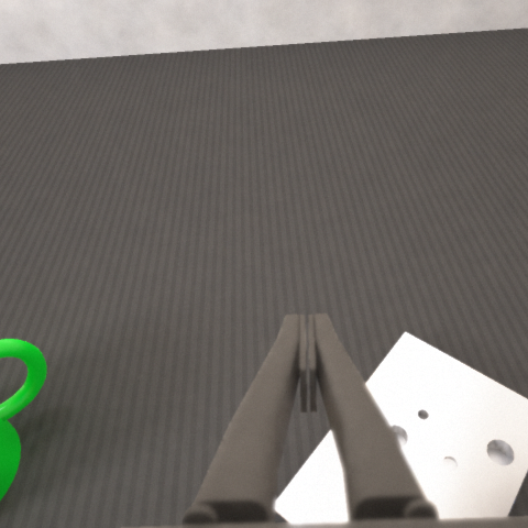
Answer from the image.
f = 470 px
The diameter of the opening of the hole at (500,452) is 15 mm.
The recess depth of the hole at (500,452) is 11 mm.
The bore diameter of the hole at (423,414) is 7 mm.
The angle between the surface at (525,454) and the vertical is 90°.
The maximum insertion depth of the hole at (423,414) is 7 mm.
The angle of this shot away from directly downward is 45°.
